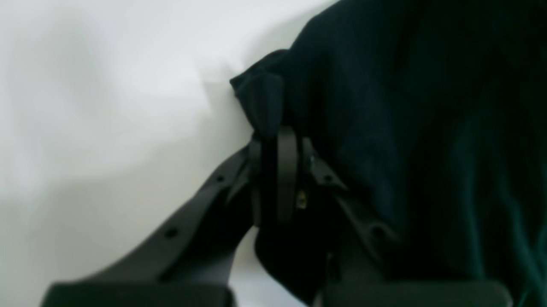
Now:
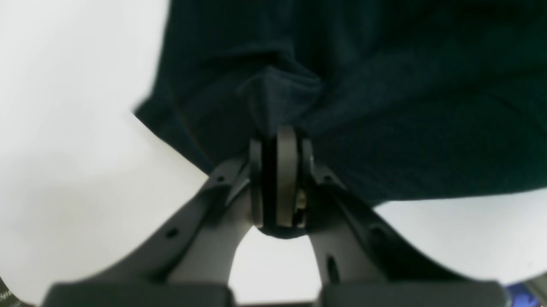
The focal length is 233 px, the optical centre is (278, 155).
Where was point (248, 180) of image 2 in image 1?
on the gripper
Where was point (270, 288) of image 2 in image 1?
out of view
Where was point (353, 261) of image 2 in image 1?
on the gripper
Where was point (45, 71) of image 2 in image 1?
out of view
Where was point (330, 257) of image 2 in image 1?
on the gripper
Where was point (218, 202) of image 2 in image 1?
on the gripper
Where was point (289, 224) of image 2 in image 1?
on the gripper
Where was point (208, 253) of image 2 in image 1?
on the gripper
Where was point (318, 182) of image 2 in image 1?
on the gripper
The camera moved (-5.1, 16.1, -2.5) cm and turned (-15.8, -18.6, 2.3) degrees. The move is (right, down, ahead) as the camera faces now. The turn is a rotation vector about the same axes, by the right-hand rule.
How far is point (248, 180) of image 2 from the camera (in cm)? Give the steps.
Same point in image 1: it moves with the camera, so can't triangulate
Depth ≈ 8.8 cm
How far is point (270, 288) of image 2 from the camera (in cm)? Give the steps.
Same point in image 1: out of view, so can't triangulate
Depth ≈ 18.7 cm
